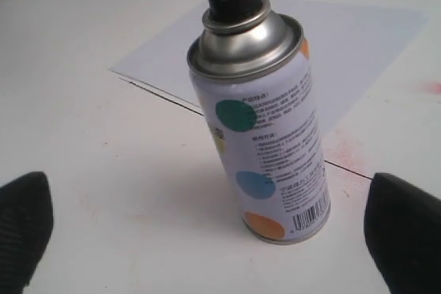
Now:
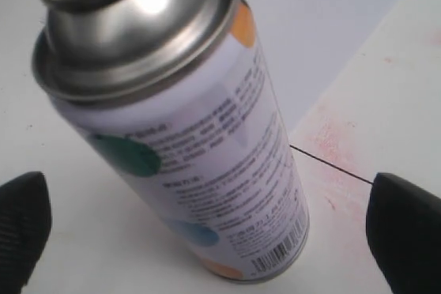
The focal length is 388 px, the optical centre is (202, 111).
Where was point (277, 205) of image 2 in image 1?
[313, 171]
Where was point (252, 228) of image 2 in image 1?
[297, 184]
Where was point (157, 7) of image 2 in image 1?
[261, 37]
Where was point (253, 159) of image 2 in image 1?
[304, 129]
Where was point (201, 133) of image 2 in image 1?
[281, 103]
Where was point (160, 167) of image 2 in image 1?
[254, 123]
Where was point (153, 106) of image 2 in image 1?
[260, 83]
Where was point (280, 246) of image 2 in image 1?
[312, 208]
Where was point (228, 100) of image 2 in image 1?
[296, 86]
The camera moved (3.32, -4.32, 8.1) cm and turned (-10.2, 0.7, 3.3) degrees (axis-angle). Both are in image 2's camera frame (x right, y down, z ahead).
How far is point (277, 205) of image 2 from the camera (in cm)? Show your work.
Same point in image 1: (313, 171)
Lens distortion: small
With the camera's turn undone = (313, 171) rotated by (10.2, -0.7, -3.3) degrees = (308, 95)
Shift in y = 95 - 205 = -110 px
Pixels from centre = 95 - 111 = -16 px
Depth = (focal length * move down - pixels from centre * move ahead) / shift = (388 * (-4.32) - (-16) * 8.1) / (-110) = (-1676.16 - (-129.6)) / (-110) = -1546.56 / (-110) = 14.1 cm
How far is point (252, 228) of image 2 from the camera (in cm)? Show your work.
Same point in image 1: (297, 184)
Lens distortion: small
With the camera's turn undone = (297, 184) rotated by (10.2, -0.7, -3.3) degrees = (293, 109)
Shift in y = 109 - 228 = -119 px
Pixels from centre = 109 - 111 = -2 px
Depth = (focal length * move down - pixels from centre * move ahead) / shift = (388 * (-4.32) - (-2) * 8.1) / (-119) = (-1676.16 - (-16.2)) / (-119) = -1659.96 / (-119) = 13.9 cm
